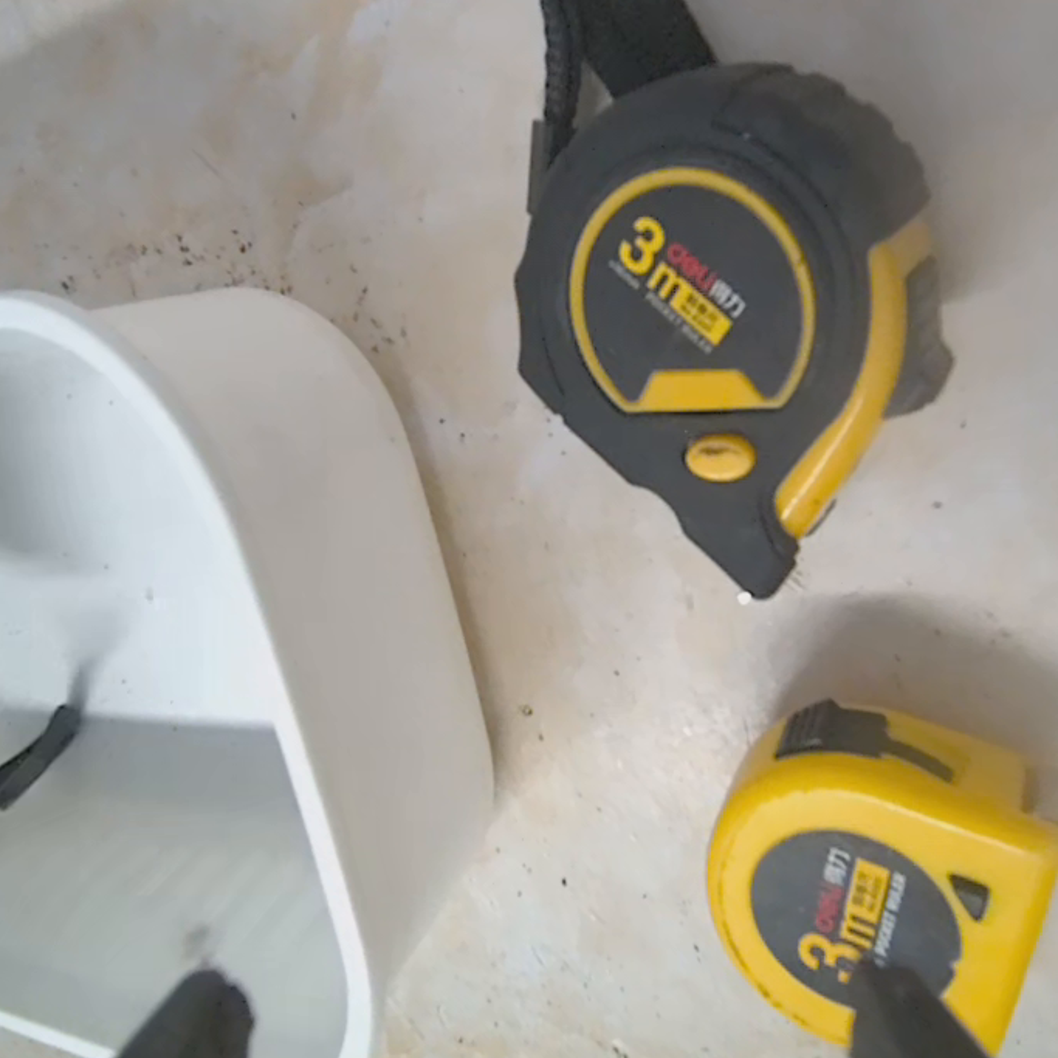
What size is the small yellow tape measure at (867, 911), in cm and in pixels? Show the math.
True span ≈ 5.7 cm
Opposite edges: (825, 1037), (930, 724)
Span in the image = √((930 - 825)² + (1037 - 724)²) = 330 px
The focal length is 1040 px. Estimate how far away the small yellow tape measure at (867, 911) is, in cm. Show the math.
Depth = focal length · true span / span in the image = 1040 · 5.7 / 330 = 18.0 cm
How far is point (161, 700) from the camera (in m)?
0.310
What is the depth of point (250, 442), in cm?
18.3
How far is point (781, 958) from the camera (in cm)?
18.8
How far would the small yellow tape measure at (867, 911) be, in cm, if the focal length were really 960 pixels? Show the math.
Depth = focal length · true span / span in the image = 960 · 5.7 / 330 = 16.6 cm
